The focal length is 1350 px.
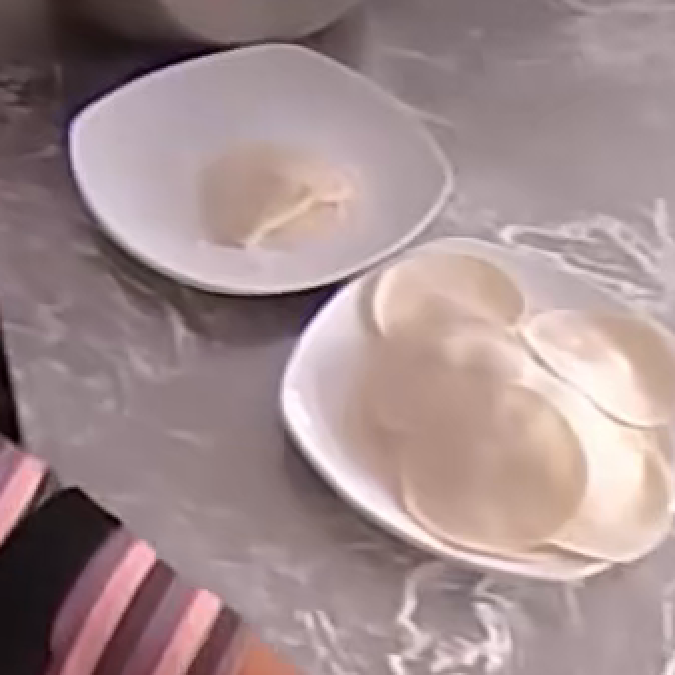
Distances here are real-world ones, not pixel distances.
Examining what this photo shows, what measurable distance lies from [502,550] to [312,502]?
0.084m

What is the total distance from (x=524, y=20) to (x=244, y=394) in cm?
36.2

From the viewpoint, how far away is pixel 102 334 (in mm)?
643

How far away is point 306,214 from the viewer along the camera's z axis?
2.244 ft

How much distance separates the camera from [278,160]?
27.67 inches

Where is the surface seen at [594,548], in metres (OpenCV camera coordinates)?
(0.104, 0.086, 0.551)

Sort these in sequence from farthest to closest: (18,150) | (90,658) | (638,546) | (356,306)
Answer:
(18,150)
(356,306)
(638,546)
(90,658)

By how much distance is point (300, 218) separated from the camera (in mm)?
683

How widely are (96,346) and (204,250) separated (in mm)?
72

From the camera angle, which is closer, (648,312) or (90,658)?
(90,658)

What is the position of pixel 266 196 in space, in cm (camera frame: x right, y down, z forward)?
(-3.6, -7.2, 68.4)

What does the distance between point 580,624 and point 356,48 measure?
16.12 inches

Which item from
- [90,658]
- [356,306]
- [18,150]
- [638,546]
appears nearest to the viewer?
[90,658]

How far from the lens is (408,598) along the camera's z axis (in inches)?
21.82

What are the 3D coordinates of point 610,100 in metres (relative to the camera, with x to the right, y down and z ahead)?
(0.159, -0.138, 0.781)

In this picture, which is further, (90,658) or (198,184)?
(198,184)

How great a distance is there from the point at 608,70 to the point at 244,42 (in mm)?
221

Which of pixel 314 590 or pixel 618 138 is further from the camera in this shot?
pixel 618 138

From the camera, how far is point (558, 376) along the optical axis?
60.6cm

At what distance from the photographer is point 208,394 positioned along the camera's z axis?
0.614m

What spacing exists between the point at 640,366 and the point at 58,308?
277 mm

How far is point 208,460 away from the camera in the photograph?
0.591 m

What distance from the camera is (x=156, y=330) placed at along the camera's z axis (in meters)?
0.646
